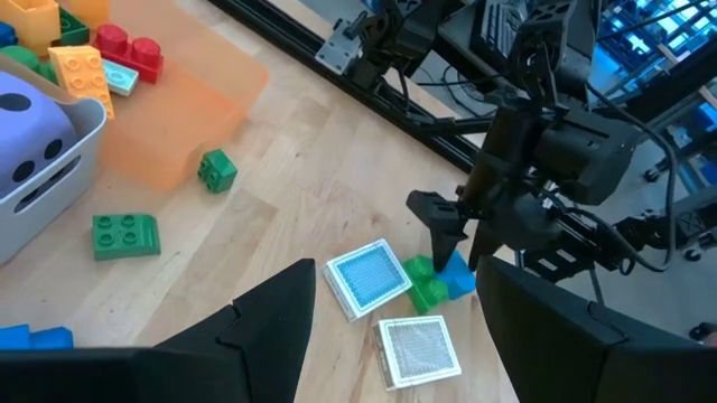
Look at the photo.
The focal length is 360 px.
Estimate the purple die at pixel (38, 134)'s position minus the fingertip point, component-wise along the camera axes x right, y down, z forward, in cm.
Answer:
[-22.9, -6.7, 13.4]
